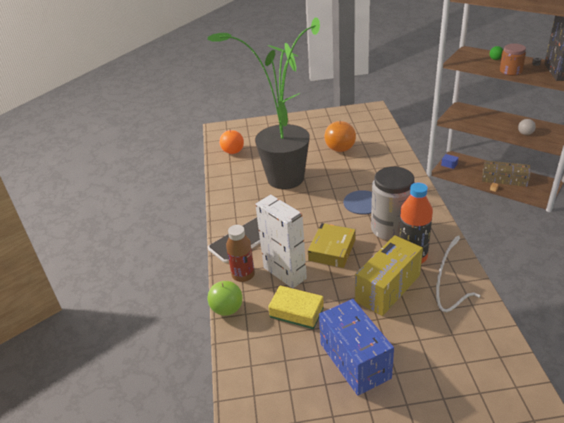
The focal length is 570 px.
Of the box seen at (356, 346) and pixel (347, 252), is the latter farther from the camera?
yes
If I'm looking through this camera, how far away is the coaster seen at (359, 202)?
approx. 128.7cm
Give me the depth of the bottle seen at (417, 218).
approx. 105.1cm
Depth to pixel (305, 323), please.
approx. 101.1cm
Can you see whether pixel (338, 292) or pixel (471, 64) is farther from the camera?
pixel (471, 64)
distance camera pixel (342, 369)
approx. 92.1cm
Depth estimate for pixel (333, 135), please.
approx. 142.3cm
